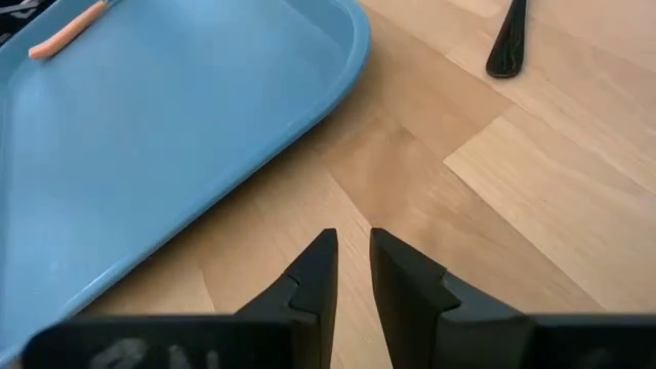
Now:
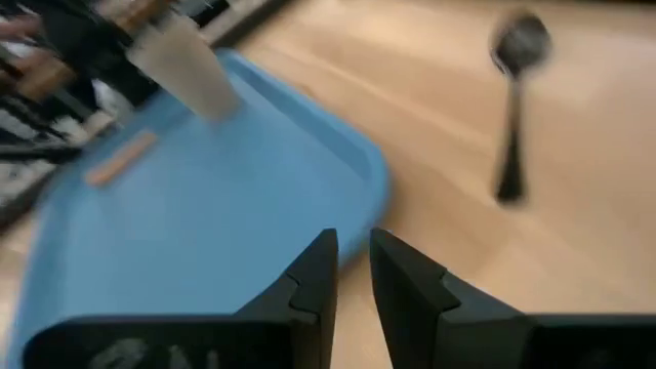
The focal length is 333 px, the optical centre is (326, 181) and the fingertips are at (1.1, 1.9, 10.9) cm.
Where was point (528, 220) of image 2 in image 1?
[518, 93]
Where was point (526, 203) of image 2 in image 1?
[519, 74]
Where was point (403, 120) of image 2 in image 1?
out of view
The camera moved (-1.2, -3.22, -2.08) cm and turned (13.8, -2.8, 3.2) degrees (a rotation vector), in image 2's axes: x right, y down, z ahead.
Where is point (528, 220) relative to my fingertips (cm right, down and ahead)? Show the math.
Match in image 1: (518, 93)
Lens distortion: small
With the camera's turn undone = (518, 93) rotated by (-13.8, 2.8, -3.2) degrees = (530, 163)
Shift in y = 163 - 220 = -57 px
Pixels from centre = 163 - 181 = -18 px
Depth = (focal length * move down - pixels from centre * move ahead) / shift = (333 * (-3.22) - (-18) * (-2.08)) / (-57) = (-1072.26 - 37.44) / (-57) = -1109.7 / (-57) = 19.5 cm
Right of the camera = (x - centre x) * depth / focal length = (528 - 326) * 19.5 / 333 = 11.8 cm
Down from the camera = (y - centre y) * depth / focal length = (220 - 181) * 19.5 / 333 = 2.3 cm
From the fingertips = (right, down, depth) - fingertips = (11.8, 2.3, 19.5) - (1.1, 1.9, 10.9) = (10.7, 0.4, 8.6) cm
Would the fingertips close on that exact spot? no
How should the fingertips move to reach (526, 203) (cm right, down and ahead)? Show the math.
Match in image 1: (519, 74)
Lens distortion: small
With the camera's turn undone = (519, 74) rotated by (-13.8, 2.8, -3.2) degrees = (527, 145)
Shift in y = 145 - 203 = -58 px
Pixels from centre = 145 - 181 = -36 px
Depth = (focal length * move down - pixels from centre * move ahead) / shift = (333 * (-3.22) - (-36) * (-2.08)) / (-58) = (-1072.26 - 74.88) / (-58) = -1147.14 / (-58) = 19.8 cm
Right of the camera = (x - centre x) * depth / focal length = (526 - 326) * 19.8 / 333 = 11.9 cm
Down from the camera = (y - centre y) * depth / focal length = (203 - 181) * 19.8 / 333 = 1.3 cm
From the fingertips = (right, down, depth) - fingertips = (11.9, 1.3, 19.8) - (1.1, 1.9, 10.9) = (10.8, -0.6, 8.9) cm
Would the fingertips close on that exact spot? no
